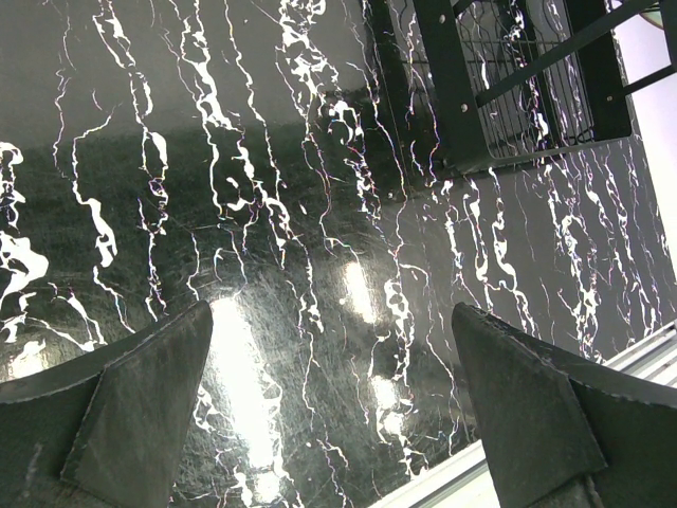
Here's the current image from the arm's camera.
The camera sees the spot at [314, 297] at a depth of 38.7 cm.
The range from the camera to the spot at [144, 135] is 33.3 cm.
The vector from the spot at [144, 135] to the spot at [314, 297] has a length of 20.0 cm.
